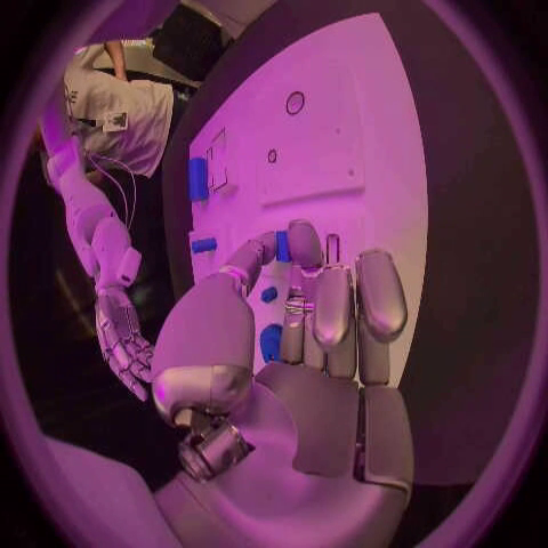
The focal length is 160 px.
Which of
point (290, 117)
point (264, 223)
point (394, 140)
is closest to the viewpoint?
point (394, 140)

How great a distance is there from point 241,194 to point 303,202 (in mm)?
89

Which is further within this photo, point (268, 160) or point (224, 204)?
point (224, 204)

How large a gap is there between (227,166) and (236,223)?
6.2cm

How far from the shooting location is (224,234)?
211mm

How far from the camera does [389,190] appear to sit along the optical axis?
9.1 centimetres

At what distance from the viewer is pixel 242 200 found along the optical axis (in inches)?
7.33

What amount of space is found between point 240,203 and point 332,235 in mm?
124

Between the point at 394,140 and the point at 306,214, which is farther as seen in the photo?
the point at 306,214

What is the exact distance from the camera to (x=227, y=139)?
6.76 inches

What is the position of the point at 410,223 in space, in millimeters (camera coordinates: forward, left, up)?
(86, -98, 29)

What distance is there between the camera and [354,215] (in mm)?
111

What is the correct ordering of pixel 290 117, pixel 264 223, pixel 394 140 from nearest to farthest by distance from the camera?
pixel 394 140
pixel 290 117
pixel 264 223

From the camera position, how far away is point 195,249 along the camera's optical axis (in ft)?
0.651

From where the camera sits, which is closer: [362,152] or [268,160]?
[362,152]

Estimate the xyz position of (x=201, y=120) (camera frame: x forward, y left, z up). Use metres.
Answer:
(0.227, 0.147, 0.239)

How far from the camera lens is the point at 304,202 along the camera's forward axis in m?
0.137

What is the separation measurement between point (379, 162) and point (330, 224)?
58mm

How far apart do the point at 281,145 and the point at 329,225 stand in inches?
3.13

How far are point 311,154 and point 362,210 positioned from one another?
0.190 feet

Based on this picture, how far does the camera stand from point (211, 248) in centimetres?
21.4

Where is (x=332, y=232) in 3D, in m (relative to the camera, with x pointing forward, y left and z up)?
(0.125, -0.048, 0.027)

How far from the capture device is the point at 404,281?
9.6 centimetres
